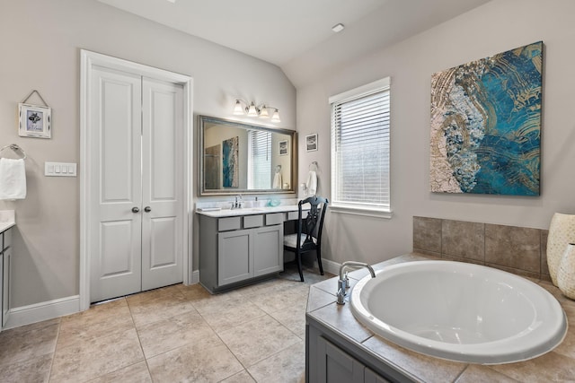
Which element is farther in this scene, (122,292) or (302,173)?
(302,173)

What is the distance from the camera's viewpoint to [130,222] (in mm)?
2682

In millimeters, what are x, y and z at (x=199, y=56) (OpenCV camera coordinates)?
(-980, -1503, 2979)

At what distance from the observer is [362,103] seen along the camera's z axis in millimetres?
3014

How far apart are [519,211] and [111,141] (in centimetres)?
345

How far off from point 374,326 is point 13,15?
10.7 feet

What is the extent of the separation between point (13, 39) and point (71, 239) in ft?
5.30

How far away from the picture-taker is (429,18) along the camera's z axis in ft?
7.54

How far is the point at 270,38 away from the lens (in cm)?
299

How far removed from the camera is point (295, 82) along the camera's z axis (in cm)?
375

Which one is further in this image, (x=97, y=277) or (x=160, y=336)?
(x=97, y=277)

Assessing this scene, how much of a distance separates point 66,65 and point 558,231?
3791mm

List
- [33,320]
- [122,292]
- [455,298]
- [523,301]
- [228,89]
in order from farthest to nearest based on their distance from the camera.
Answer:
[228,89]
[122,292]
[33,320]
[455,298]
[523,301]

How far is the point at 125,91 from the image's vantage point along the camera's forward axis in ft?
8.57

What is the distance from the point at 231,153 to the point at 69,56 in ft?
5.46

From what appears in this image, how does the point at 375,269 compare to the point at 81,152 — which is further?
the point at 81,152

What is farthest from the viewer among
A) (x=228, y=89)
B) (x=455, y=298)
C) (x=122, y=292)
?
(x=228, y=89)

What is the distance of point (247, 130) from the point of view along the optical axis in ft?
11.1

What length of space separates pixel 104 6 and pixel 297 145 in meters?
2.47

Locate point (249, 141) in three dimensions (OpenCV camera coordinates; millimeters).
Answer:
(-484, -638, 3410)

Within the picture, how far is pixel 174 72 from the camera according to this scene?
2.81 metres

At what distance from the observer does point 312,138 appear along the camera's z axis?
3580 mm

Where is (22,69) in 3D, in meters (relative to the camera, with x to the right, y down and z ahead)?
(-2.06, -0.95, 2.09)
